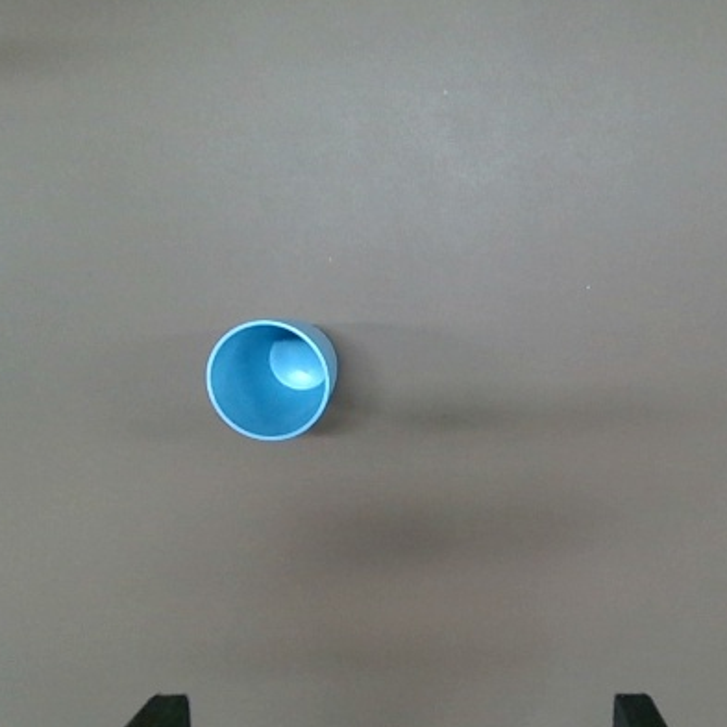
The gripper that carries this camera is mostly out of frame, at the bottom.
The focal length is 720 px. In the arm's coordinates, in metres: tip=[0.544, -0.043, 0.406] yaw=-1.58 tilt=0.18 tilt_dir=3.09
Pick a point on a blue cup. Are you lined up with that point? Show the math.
Blue cup: pixel (272, 367)
Where the gripper would land: (439, 376)
Error right in the image ≈ -0.128 m
Error up in the image ≈ 0.012 m
Image right, in the arm's axes = (cos(yaw), sin(yaw)) = (cos(-1.58), sin(-1.58)) = (-0.009, -1.000)
Image up, in the arm's axes = (-sin(yaw), cos(yaw)) = (1.000, -0.009)
Move = error right · image right + error up · image up = -0.128 · (-0.009, -1.000) + 0.012 · (1.000, -0.009) = (0.013, 0.128) m
Target = tip + move = (0.544, -0.043) + (0.013, 0.128) = (0.557, 0.085) m
Distance to move = √(0.013² + 0.128²) = 0.129 m
Lined up (within 0.02 m)? 0.129 ≥ 0.02, so no
